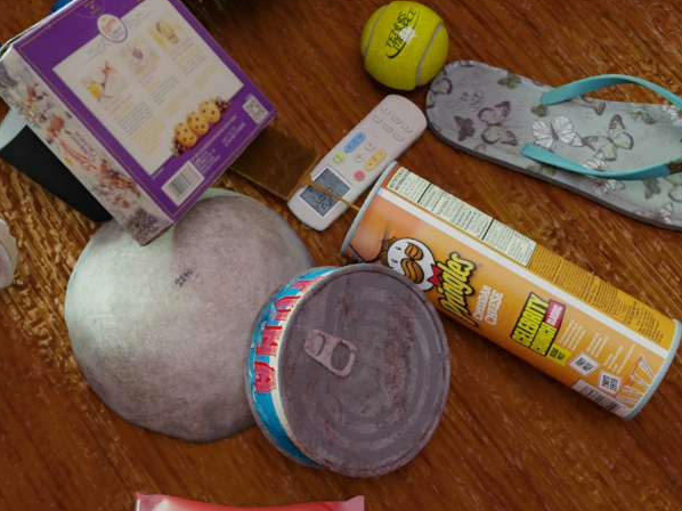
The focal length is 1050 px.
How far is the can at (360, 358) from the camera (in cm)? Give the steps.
Edges: (353, 264), (353, 477)
Actual span across the view ≈ 13.6 cm
Span in pixels = 477 - 264 = 213 px
Depth = focal length · actual span / span in pixels = 1050 · 13.6 / 213 = 67.0 cm
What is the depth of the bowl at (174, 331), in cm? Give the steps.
Edges: (227, 190), (137, 426)
Actual span across the view ≈ 16.8 cm
Span in pixels = √((227 - 137)² + (426 - 190)²) = 253 px
Depth = focal length · actual span / span in pixels = 1050 · 16.8 / 253 = 69.7 cm
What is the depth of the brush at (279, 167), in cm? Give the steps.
Edges: (294, 138), (255, 187)
Actual span across the view ≈ 4.5 cm
Span in pixels = √((294 - 255)² + (187 - 138)²) = 63 px
Depth = focal length · actual span / span in pixels = 1050 · 4.5 / 63 = 75.0 cm
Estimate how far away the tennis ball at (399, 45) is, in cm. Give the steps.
Edges: (404, 0), (404, 91)
Actual span across the view ≈ 6.8 cm
Span in pixels = 91 - 0 = 91 px
Depth = focal length · actual span / span in pixels = 1050 · 6.8 / 91 = 78.5 cm
